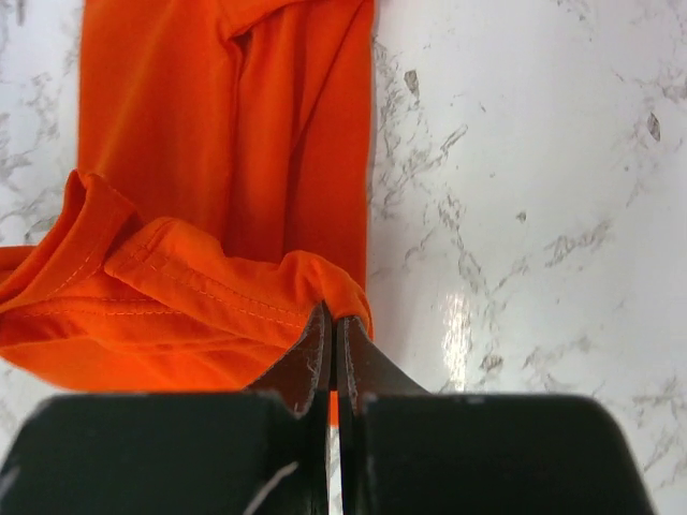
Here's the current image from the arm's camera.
Query: Camera distance of the surface at (123, 379)? In cm, please. Round it.
Result: Approximately 20 centimetres.
Query: Camera distance of the surface at (457, 402)? In cm, please. Round it.
Result: Approximately 3 centimetres.
Query: Camera distance of the surface at (50, 159)? In cm, please. Round it.
Result: Approximately 26 centimetres.
Query: Camera distance of the surface at (252, 376)? In cm, please. Round it.
Result: Approximately 17 centimetres.
Query: Camera distance of the surface at (302, 295)? In cm, please. Round it.
Result: Approximately 15 centimetres.
